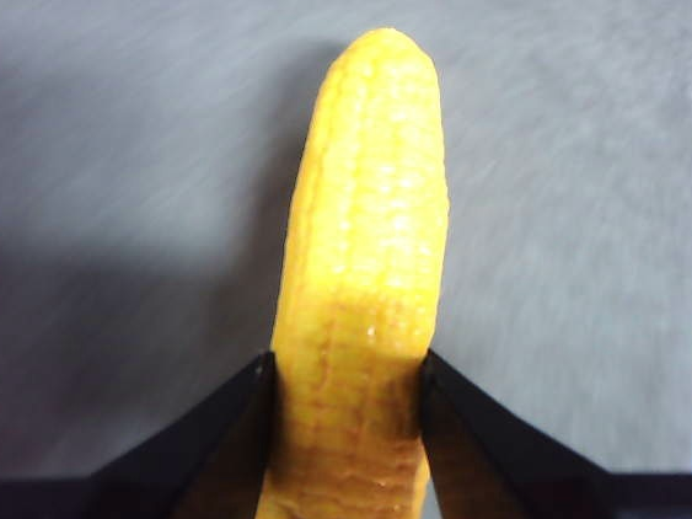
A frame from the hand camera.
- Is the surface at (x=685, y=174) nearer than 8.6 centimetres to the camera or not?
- No.
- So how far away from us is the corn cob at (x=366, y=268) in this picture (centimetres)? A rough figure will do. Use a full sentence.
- The range from the camera to the corn cob at (x=366, y=268) is 12 centimetres.
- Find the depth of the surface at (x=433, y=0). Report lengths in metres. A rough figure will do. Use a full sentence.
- The range from the camera to the surface at (x=433, y=0) is 0.17 metres.
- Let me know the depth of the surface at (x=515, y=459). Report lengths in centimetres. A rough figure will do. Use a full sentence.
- The range from the camera to the surface at (x=515, y=459) is 8 centimetres.
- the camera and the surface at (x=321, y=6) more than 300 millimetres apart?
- No.
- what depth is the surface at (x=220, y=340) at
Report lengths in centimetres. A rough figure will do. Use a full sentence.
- The z-distance from the camera to the surface at (x=220, y=340) is 17 centimetres.
